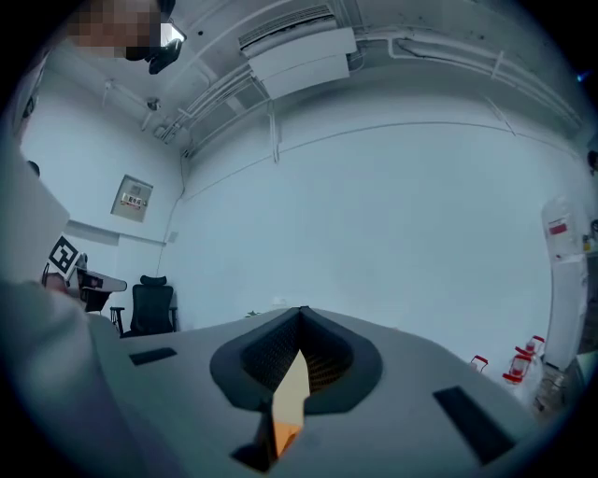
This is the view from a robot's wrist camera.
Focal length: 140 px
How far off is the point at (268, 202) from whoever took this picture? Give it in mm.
1078mm.
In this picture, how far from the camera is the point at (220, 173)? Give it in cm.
146.6cm.
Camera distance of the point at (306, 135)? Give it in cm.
109.2cm.
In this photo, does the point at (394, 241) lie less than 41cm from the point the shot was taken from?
No.
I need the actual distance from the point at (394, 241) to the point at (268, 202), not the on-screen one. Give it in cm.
90.9cm.
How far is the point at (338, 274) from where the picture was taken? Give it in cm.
77.8cm.
